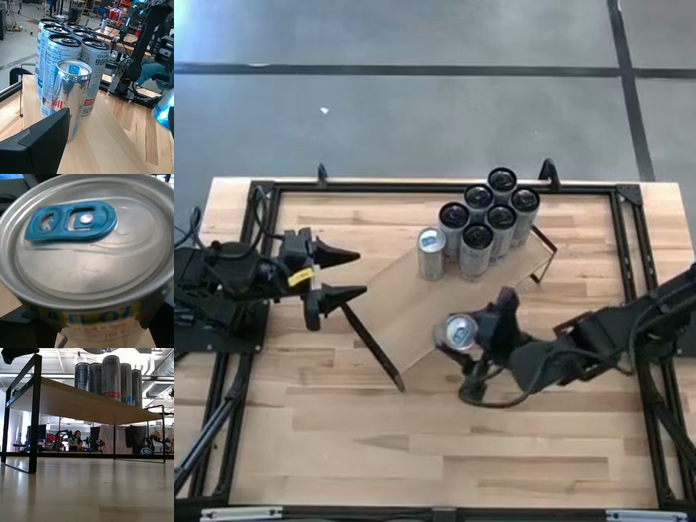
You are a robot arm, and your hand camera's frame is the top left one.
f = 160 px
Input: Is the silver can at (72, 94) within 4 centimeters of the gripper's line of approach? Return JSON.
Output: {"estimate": false}
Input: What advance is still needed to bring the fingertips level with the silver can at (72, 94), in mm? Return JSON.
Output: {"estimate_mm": 113}
